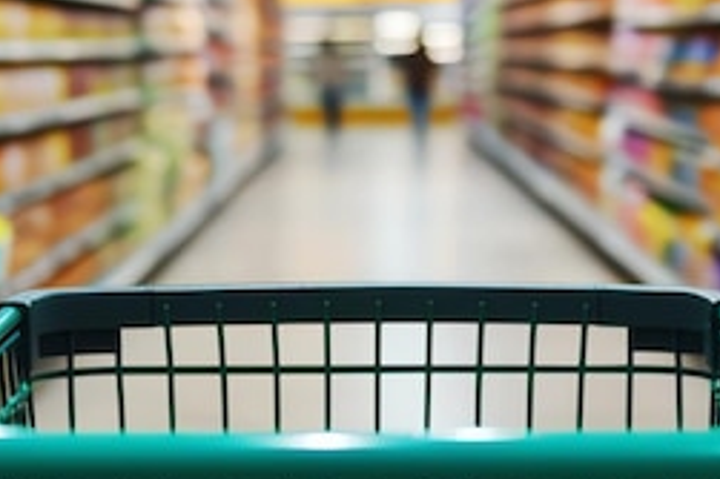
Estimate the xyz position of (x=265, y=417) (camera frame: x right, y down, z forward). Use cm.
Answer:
(-31, 59, 367)

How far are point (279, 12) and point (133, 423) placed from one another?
15446 mm

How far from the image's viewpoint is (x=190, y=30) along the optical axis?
28.7 ft

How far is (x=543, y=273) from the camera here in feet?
20.5

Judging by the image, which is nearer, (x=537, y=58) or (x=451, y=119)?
(x=537, y=58)

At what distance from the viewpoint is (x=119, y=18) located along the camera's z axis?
6.54 meters

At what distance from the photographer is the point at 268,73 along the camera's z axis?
1591 centimetres

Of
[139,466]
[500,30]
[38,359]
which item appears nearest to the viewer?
[139,466]

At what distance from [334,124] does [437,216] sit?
24.7ft

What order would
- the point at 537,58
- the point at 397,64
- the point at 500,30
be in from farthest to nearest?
the point at 397,64 → the point at 500,30 → the point at 537,58

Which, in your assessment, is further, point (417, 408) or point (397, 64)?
point (397, 64)

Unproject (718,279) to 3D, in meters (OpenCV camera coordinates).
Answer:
(1.64, 0.18, 5.01)

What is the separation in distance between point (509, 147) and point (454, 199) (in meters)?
3.42

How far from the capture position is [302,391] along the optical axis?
403 centimetres

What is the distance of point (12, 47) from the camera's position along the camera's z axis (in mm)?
4327

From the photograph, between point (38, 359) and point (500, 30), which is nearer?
point (38, 359)

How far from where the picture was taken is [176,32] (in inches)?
322

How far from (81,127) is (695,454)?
18.0ft

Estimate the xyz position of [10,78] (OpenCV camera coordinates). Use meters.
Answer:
(-1.43, -0.66, 4.44)

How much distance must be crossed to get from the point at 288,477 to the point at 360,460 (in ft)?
0.14

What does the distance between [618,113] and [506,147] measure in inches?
235

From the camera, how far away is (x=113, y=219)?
6.13 m

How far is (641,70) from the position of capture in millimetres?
6201
